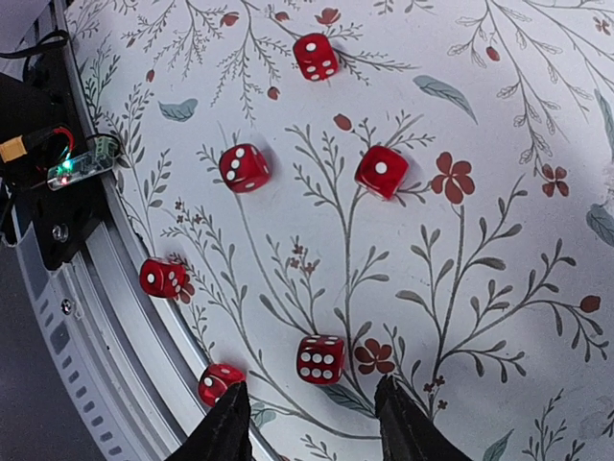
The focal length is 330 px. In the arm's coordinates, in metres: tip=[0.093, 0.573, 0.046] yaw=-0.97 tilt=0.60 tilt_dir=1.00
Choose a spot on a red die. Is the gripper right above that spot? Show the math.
Red die: at (314, 53)
Where the gripper would land: (326, 376)
Gap right in the image ≈ 0.000 m
Gap up in the image ≈ 0.127 m
Image right, in the arm's axes = (cos(yaw), sin(yaw)) = (cos(-0.97), sin(-0.97)) = (0.565, -0.825)
Image up, in the arm's axes = (-sin(yaw), cos(yaw)) = (0.825, 0.565)
Move = gap right * image right + gap up * image up = 0.000 * (0.565, -0.825) + 0.127 * (0.825, 0.565) = (0.105, 0.072) m
New position = tip + move = (0.093, 0.573) + (0.105, 0.072) = (0.198, 0.645) m
Distance to move = sqrt(0.105^2 + 0.072^2) = 0.127 m
Lined up (within 0.02 m)? 0.127 >= 0.02, so no
